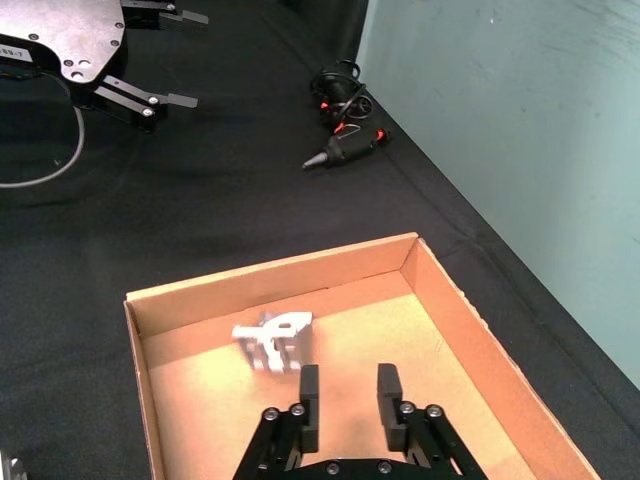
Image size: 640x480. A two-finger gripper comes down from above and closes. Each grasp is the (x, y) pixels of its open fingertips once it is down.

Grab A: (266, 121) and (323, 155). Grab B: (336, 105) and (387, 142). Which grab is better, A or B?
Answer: B

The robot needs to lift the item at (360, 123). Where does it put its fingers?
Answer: [[313, 105], [382, 142]]

